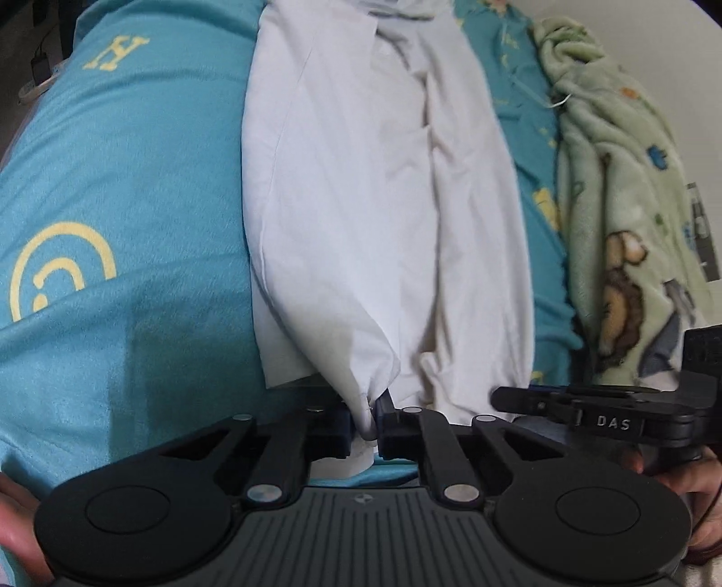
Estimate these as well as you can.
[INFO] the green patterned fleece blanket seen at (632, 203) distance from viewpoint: 331 millimetres
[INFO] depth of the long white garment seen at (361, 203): 204 millimetres
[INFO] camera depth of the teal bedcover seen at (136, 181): 151 millimetres
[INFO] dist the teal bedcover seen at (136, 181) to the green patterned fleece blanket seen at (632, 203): 533 millimetres
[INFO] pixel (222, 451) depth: 72 millimetres
